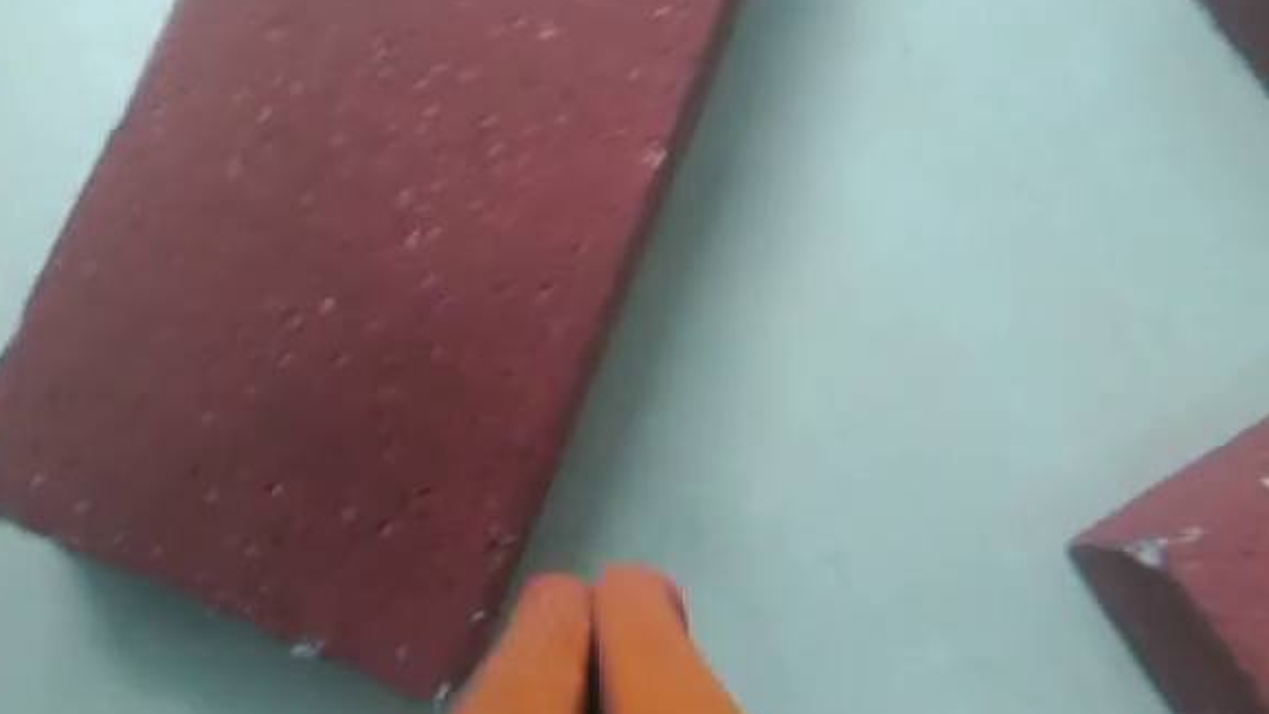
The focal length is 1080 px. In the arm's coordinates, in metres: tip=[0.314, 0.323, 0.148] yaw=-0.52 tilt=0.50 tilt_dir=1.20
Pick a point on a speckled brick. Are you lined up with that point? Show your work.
Speckled brick: pixel (286, 387)
Spot straight below the gripper: (638, 576)
Gap right in the image ≈ -0.075 m
Gap up in the image ≈ 0.040 m
Image right, in the arm's axes = (cos(yaw), sin(yaw)) = (cos(-0.52), sin(-0.52)) = (0.868, -0.497)
Image up, in the arm's axes = (-sin(yaw), cos(yaw)) = (0.497, 0.868)
Move = gap right × image right + gap up × image up = -0.075 × (0.868, -0.497) + 0.040 × (0.497, 0.868) = (-0.045, 0.072) m
New position = tip + move = (0.314, 0.323) + (-0.045, 0.072) = (0.269, 0.395) m
Length of the move = √((-0.045)² + 0.072²) = 0.085 m
Lined up (within 0.02 m)? 0.085 ≥ 0.02, so no
